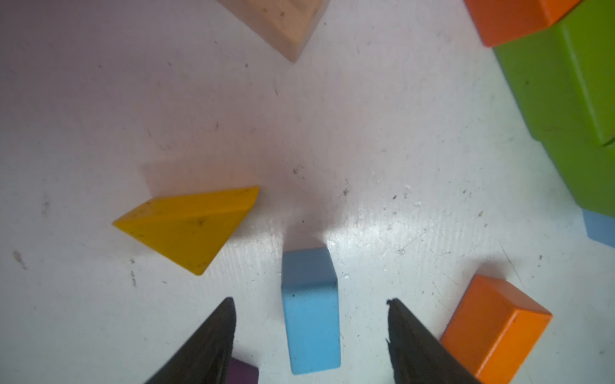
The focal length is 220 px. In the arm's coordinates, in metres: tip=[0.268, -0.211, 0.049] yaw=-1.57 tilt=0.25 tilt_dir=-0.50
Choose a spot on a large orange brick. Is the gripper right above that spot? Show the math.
Large orange brick: at (498, 324)
Where the gripper would land: (306, 291)
Offset right in the picture ≈ 0.116 m
Offset up in the picture ≈ -0.035 m
Picture right, in the arm's axes = (cos(yaw), sin(yaw)) = (cos(-1.57), sin(-1.57)) = (0.001, -1.000)
Picture up, in the arm's axes = (-sin(yaw), cos(yaw)) = (1.000, 0.001)
Move = offset right * picture right + offset up * picture up = 0.116 * (0.001, -1.000) + (-0.035) * (1.000, 0.001) = (-0.035, -0.116) m
New position = tip + move = (0.268, -0.211) + (-0.035, -0.116) = (0.233, -0.327) m
Distance to move = sqrt((-0.035)^2 + (-0.116)^2) = 0.121 m
Lined up (within 0.02 m)? 0.121 >= 0.02, so no
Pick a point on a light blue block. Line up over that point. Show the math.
Light blue block: at (310, 300)
Where the gripper would land: (306, 291)
Offset right in the picture ≈ 0.002 m
Offset up in the picture ≈ -0.005 m
Picture right, in the arm's axes = (cos(yaw), sin(yaw)) = (cos(-1.57), sin(-1.57)) = (0.001, -1.000)
Picture up, in the arm's axes = (-sin(yaw), cos(yaw)) = (1.000, 0.001)
Move = offset right * picture right + offset up * picture up = 0.002 * (0.001, -1.000) + (-0.005) * (1.000, 0.001) = (-0.005, -0.002) m
New position = tip + move = (0.268, -0.211) + (-0.005, -0.002) = (0.263, -0.213) m
Distance to move = sqrt((-0.005)^2 + (-0.002)^2) = 0.005 m
Lined up before the move (within 0.02 m)? 0.005 < 0.02, so yes
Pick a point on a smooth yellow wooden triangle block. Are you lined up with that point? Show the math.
Smooth yellow wooden triangle block: at (186, 226)
Where the gripper would land: (306, 291)
Offset right in the picture ≈ -0.051 m
Offset up in the picture ≈ 0.036 m
Picture right, in the arm's axes = (cos(yaw), sin(yaw)) = (cos(-1.57), sin(-1.57)) = (0.001, -1.000)
Picture up, in the arm's axes = (-sin(yaw), cos(yaw)) = (1.000, 0.001)
Move = offset right * picture right + offset up * picture up = -0.051 * (0.001, -1.000) + 0.036 * (1.000, 0.001) = (0.036, 0.051) m
New position = tip + move = (0.268, -0.211) + (0.036, 0.051) = (0.304, -0.160) m
Distance to move = sqrt(0.036^2 + 0.051^2) = 0.062 m
Lined up (within 0.02 m)? 0.062 >= 0.02, so no
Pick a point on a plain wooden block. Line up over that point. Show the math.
Plain wooden block: at (285, 20)
Where the gripper would land: (306, 291)
Offset right in the picture ≈ -0.007 m
Offset up in the picture ≈ 0.107 m
Picture right, in the arm's axes = (cos(yaw), sin(yaw)) = (cos(-1.57), sin(-1.57)) = (0.001, -1.000)
Picture up, in the arm's axes = (-sin(yaw), cos(yaw)) = (1.000, 0.001)
Move = offset right * picture right + offset up * picture up = -0.007 * (0.001, -1.000) + 0.107 * (1.000, 0.001) = (0.107, 0.007) m
New position = tip + move = (0.268, -0.211) + (0.107, 0.007) = (0.375, -0.204) m
Distance to move = sqrt(0.107^2 + 0.007^2) = 0.107 m
Lined up before the move (within 0.02 m)? 0.107 >= 0.02, so no
